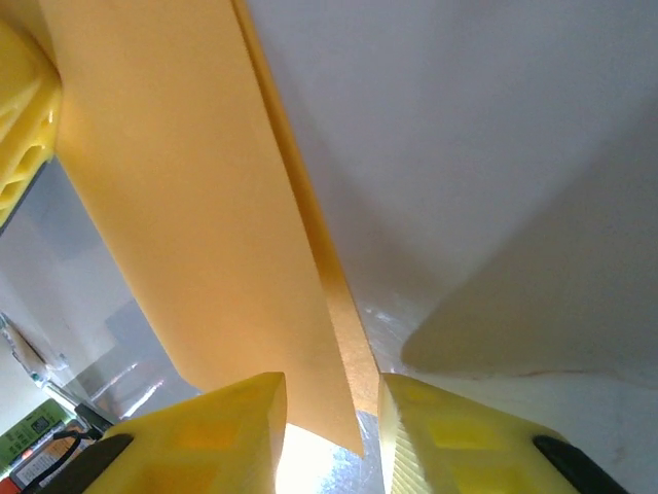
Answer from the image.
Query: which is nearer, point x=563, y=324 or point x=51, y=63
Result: Point x=563, y=324 is nearer.
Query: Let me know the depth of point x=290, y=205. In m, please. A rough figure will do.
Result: Close to 0.08 metres.
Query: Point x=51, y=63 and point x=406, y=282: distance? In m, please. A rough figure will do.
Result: ~0.10 metres
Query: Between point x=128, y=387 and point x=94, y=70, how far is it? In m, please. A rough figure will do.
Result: Close to 0.23 metres.
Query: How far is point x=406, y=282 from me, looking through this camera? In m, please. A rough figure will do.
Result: Approximately 0.07 metres.
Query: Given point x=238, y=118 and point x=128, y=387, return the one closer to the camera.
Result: Point x=238, y=118, I think.
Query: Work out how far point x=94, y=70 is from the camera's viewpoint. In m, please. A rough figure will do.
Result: About 0.09 metres from the camera.
